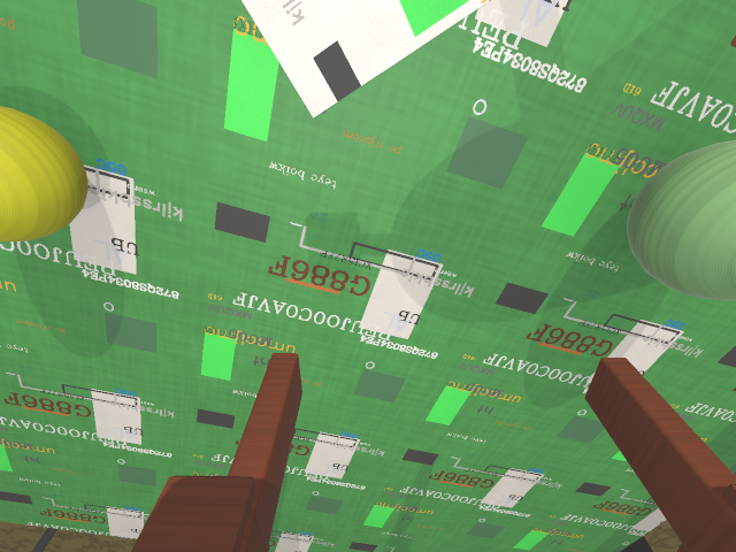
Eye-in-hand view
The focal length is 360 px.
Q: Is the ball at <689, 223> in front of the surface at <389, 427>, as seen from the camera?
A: yes
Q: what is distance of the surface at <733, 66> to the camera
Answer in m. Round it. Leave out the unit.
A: 0.16
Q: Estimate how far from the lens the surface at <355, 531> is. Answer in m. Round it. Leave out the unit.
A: 0.37
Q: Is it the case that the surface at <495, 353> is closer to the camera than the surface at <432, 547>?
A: yes
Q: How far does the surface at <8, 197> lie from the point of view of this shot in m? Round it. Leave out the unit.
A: 0.14
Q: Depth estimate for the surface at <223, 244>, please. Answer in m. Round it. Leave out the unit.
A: 0.20
